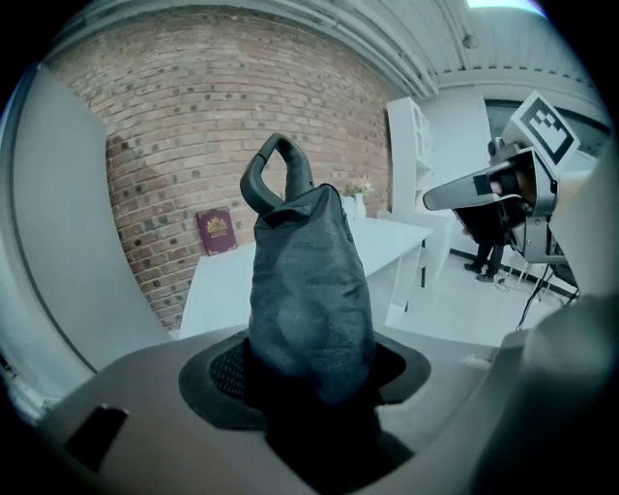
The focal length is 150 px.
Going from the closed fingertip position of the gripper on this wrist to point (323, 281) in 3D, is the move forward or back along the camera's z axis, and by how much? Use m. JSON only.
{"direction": "back", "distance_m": 0.032}

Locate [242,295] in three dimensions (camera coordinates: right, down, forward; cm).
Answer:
(-17.7, 12.3, 37.6)

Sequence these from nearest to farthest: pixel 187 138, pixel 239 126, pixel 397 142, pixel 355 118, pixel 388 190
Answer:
pixel 187 138, pixel 239 126, pixel 355 118, pixel 397 142, pixel 388 190

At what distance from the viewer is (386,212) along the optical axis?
50.72 inches

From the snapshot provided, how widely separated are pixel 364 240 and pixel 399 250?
18.6 cm

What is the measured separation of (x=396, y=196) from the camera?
1.381m

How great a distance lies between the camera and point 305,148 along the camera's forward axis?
2.702 ft

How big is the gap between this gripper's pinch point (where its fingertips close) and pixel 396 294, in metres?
1.209

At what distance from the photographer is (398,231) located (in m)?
0.770

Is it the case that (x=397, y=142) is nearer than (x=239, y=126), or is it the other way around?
(x=239, y=126)

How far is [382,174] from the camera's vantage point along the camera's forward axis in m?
1.324

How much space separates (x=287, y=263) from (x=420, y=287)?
1.760 meters

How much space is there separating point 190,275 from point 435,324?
5.880ft

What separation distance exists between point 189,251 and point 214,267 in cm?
24.3

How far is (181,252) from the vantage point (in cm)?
61.7

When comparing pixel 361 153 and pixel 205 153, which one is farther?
pixel 361 153

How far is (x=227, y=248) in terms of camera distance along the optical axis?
70.5 centimetres

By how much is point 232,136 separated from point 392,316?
1607mm

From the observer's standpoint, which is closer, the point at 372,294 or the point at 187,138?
the point at 187,138

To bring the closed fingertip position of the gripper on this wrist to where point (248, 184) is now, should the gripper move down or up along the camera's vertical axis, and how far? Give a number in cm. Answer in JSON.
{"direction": "up", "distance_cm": 10.5}

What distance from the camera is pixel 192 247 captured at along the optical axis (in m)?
0.646

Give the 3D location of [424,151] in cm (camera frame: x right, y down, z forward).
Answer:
(126.5, -107.5, 115.4)

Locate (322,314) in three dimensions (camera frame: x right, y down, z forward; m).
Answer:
(0.008, 0.033, 0.071)

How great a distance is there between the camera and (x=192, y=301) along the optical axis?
35.2 cm

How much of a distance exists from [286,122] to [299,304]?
1026 millimetres

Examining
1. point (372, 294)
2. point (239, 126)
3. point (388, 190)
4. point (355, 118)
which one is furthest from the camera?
point (388, 190)

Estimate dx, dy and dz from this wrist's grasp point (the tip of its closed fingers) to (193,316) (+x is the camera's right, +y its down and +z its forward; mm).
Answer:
(-290, 112, 186)
